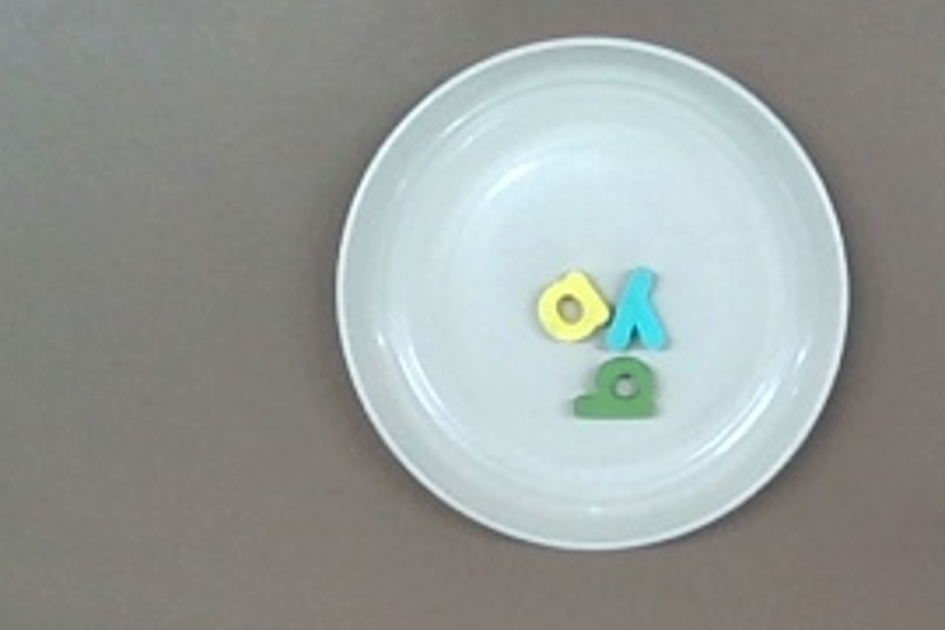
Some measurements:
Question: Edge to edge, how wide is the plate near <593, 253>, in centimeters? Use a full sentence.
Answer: Side to side, the width of the plate near <593, 253> is about 19.7 cm.

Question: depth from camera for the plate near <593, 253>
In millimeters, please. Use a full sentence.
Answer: The depth of the plate near <593, 253> is 540 mm.

